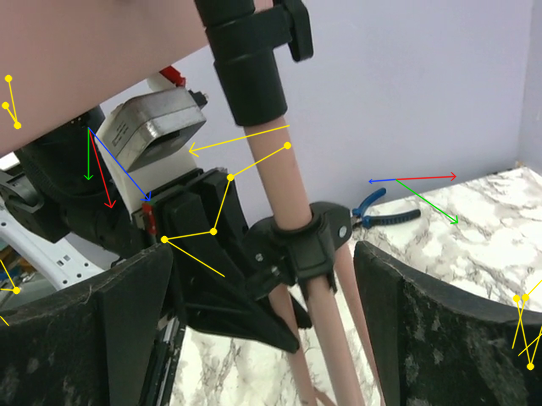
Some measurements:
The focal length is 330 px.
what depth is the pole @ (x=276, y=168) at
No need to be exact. 15 cm
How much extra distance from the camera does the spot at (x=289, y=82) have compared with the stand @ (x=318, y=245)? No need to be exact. 45 cm
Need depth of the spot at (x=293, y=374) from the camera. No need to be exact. 23 cm
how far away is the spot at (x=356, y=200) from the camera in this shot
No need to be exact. 75 cm
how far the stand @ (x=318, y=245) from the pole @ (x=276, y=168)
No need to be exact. 4 cm
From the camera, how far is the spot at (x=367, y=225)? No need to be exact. 65 cm
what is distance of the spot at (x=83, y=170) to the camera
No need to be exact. 22 cm
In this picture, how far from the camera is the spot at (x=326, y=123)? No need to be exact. 66 cm
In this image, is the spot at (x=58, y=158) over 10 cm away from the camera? yes
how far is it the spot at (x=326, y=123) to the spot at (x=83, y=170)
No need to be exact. 51 cm
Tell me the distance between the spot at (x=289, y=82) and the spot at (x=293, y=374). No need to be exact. 51 cm
